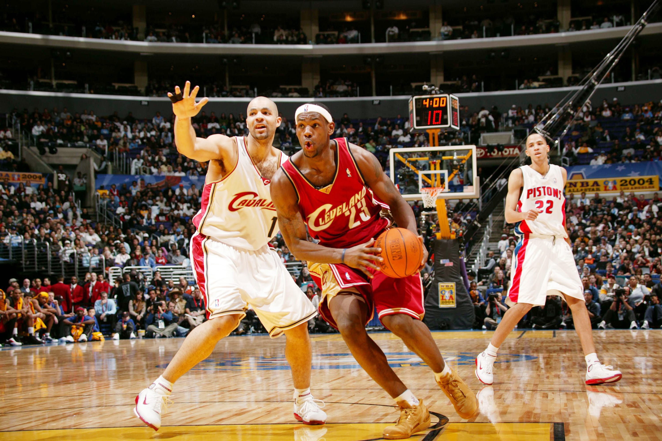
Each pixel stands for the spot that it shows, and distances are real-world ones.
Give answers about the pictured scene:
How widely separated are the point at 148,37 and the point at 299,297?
27773 mm

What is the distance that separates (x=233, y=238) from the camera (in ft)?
14.1

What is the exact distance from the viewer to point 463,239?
14938mm

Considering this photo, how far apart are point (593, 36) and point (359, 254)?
28300 millimetres

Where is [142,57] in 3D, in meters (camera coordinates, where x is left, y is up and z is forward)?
(9.47, 8.18, 29.94)

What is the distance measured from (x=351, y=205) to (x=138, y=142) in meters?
24.9

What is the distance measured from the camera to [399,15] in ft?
105

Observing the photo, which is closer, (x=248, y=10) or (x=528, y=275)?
(x=528, y=275)

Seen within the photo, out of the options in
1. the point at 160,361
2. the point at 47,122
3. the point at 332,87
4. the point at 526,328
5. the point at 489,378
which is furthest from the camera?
the point at 332,87

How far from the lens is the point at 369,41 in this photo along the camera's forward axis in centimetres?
3222

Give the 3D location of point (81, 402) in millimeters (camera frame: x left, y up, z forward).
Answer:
(2069, -1512, 4938)

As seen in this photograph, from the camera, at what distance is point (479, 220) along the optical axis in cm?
1573

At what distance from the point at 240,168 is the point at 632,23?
98.0ft

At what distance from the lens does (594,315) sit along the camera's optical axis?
12.9m

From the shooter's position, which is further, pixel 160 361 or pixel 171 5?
pixel 171 5

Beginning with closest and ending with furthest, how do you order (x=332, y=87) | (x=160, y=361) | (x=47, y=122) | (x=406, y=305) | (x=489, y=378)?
(x=406, y=305)
(x=489, y=378)
(x=160, y=361)
(x=47, y=122)
(x=332, y=87)

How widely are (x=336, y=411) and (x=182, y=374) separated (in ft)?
3.76

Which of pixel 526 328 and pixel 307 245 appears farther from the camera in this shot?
pixel 526 328

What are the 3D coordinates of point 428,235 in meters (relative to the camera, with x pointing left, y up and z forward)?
(-2.84, -0.44, 17.27)

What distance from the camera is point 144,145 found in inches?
1053

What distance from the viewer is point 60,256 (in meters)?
17.0

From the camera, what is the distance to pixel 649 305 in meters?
12.9

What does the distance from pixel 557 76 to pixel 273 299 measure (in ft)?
93.3
